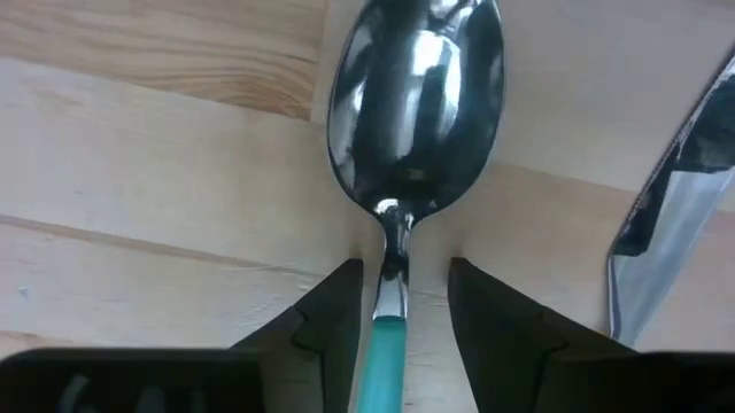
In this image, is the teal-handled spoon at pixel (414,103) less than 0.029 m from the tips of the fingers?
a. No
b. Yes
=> a
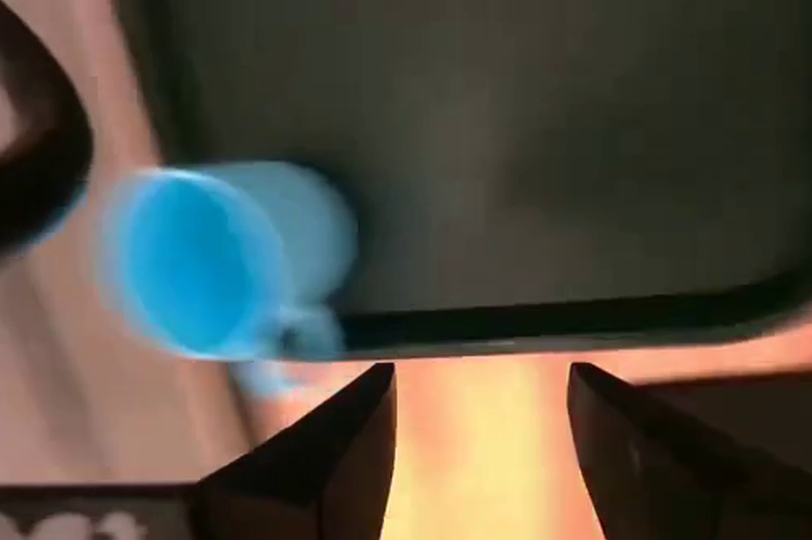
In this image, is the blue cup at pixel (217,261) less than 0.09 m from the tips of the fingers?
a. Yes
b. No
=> b
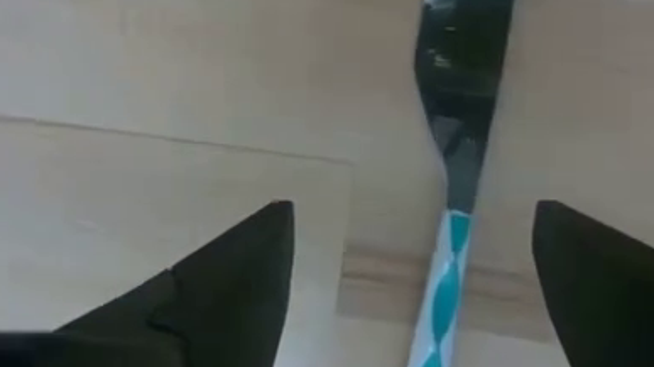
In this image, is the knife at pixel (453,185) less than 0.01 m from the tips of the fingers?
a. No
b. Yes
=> a
